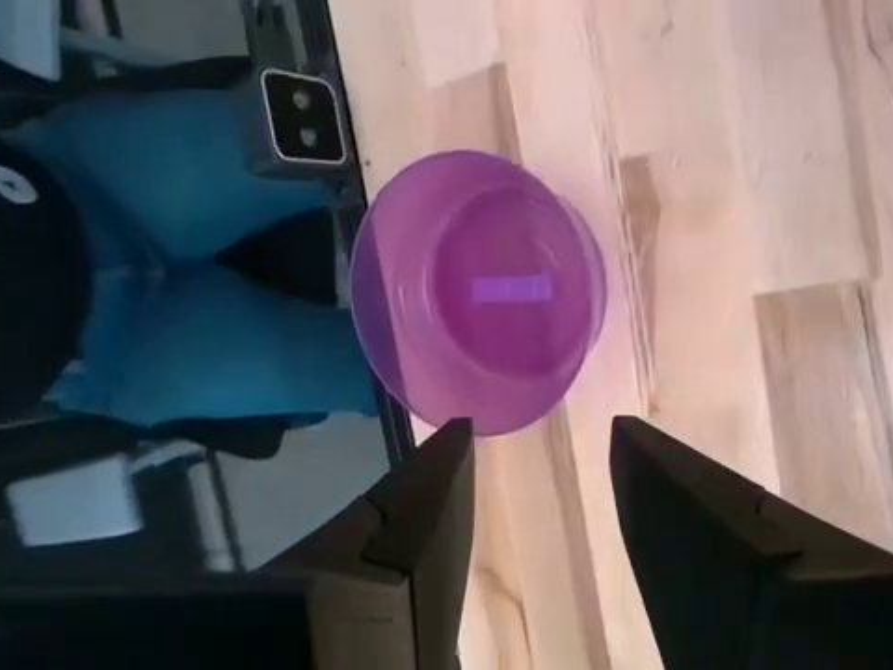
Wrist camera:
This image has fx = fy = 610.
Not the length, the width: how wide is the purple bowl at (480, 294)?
11.7 centimetres
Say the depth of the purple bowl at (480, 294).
30.0 centimetres
